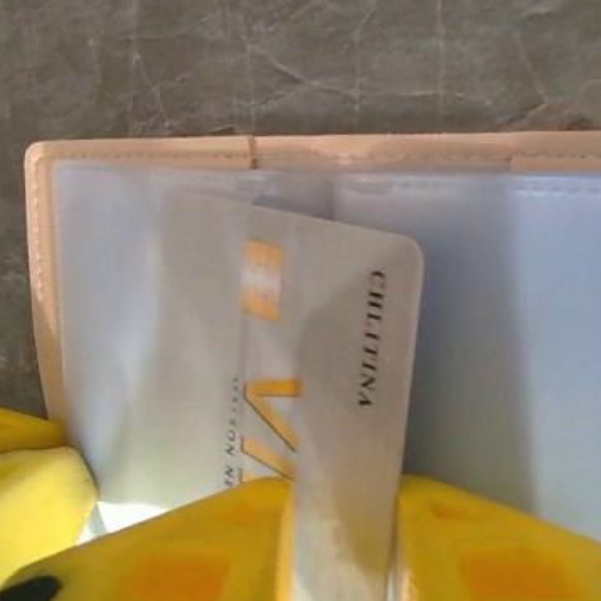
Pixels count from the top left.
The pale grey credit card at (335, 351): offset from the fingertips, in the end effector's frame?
left: 0.1 cm, up: 2.2 cm, forward: 0.7 cm
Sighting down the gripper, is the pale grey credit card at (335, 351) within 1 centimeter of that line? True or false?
false
